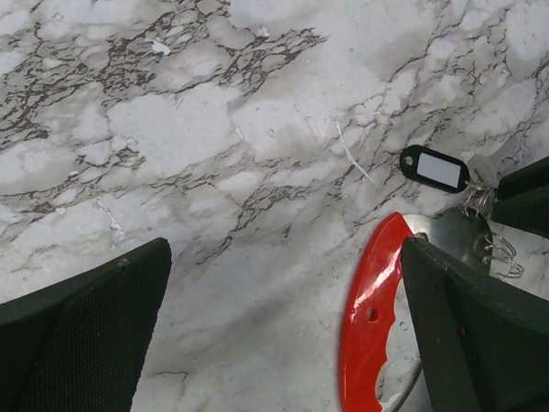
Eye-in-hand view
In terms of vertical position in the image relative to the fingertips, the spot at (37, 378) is further down.
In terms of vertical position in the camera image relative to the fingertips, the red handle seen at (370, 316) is further down.
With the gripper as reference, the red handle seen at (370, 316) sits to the right.
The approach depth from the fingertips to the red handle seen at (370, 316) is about 0.3 in.
